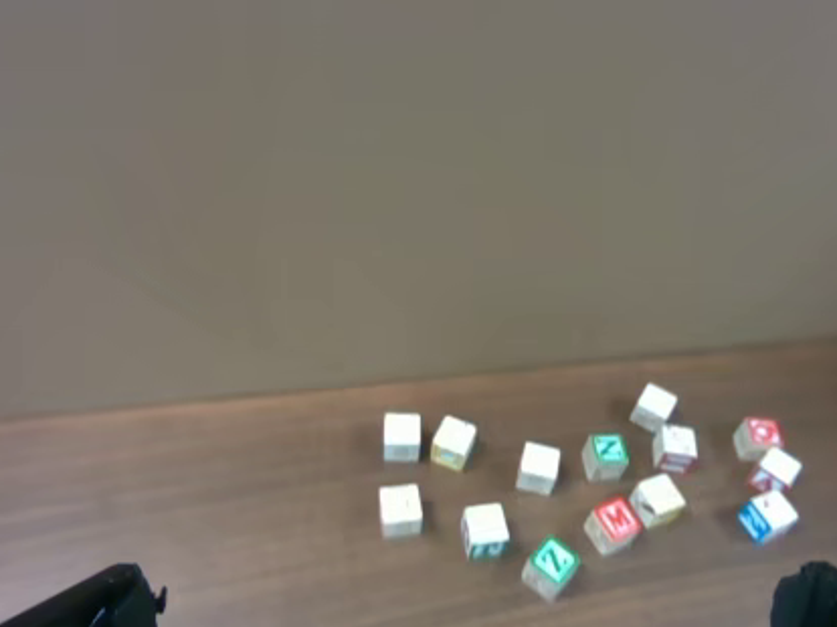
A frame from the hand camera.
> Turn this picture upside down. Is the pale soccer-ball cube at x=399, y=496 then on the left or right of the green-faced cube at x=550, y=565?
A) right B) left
A
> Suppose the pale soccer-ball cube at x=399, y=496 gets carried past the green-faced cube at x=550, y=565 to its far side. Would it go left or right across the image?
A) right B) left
A
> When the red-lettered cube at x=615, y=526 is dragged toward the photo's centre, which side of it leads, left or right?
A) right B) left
B
